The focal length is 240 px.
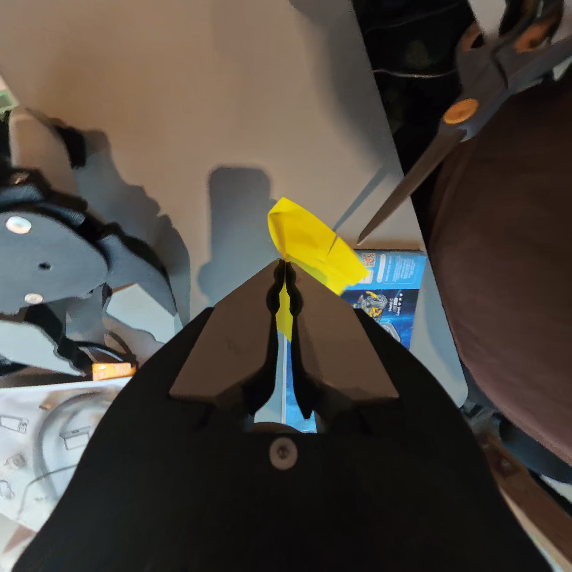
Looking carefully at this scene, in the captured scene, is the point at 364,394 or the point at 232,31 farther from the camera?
the point at 232,31

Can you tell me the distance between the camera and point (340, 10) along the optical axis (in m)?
0.172

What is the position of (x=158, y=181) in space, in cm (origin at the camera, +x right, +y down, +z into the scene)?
(-9.7, -8.0, 18.3)

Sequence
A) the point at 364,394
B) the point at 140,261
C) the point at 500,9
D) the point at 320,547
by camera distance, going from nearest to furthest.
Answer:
1. the point at 320,547
2. the point at 364,394
3. the point at 140,261
4. the point at 500,9

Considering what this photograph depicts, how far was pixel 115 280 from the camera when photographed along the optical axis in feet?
0.400

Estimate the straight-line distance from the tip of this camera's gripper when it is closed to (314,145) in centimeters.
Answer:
10.7

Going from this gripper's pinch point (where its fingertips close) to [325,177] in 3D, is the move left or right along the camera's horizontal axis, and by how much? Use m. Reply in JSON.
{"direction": "right", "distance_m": 0.033}

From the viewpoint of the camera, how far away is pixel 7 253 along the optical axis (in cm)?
9.1

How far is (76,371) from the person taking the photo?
6.79 inches

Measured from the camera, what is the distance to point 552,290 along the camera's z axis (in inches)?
6.22

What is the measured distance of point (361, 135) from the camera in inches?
7.65

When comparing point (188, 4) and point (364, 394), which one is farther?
point (188, 4)

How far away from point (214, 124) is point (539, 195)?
23.1 centimetres

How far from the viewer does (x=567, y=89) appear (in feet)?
0.500

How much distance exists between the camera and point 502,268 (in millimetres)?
184

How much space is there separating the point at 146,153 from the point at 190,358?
175 mm

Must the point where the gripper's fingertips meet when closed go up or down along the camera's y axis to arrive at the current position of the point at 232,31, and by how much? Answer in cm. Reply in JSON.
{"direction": "up", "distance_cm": 16.2}

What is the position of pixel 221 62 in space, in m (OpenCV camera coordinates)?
(-0.046, -0.158, 0.170)

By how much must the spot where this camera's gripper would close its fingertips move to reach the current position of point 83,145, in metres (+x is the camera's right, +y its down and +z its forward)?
(-0.138, -0.081, 0.012)

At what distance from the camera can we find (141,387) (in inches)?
2.62

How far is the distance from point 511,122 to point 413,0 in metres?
0.281

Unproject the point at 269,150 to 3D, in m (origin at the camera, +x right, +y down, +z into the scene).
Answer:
(-0.013, -0.106, 0.188)

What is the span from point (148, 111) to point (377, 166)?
179 millimetres

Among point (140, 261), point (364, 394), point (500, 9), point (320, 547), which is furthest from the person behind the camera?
point (500, 9)

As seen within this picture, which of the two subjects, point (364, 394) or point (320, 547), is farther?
point (364, 394)

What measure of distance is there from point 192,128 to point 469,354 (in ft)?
1.054

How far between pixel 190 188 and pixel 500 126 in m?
0.243
